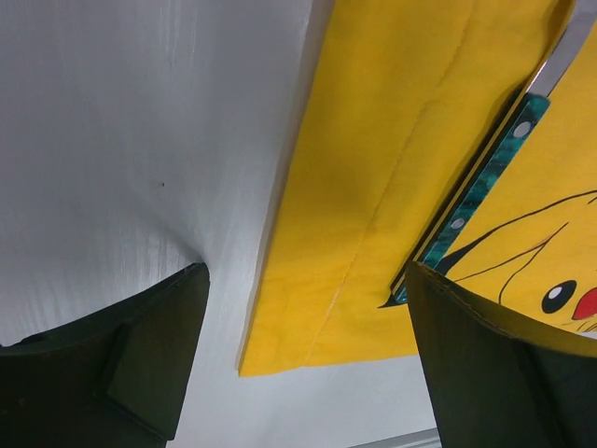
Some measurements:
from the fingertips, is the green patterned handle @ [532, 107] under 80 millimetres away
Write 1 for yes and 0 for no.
0
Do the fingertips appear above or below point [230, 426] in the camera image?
The fingertips appear above point [230, 426] in the camera image.
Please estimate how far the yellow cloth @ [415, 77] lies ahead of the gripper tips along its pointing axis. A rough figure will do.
3 centimetres from the fingertips.
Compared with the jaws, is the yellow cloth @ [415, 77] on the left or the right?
Easy: right.
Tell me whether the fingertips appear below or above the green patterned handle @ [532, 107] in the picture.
The fingertips appear below the green patterned handle @ [532, 107] in the picture.
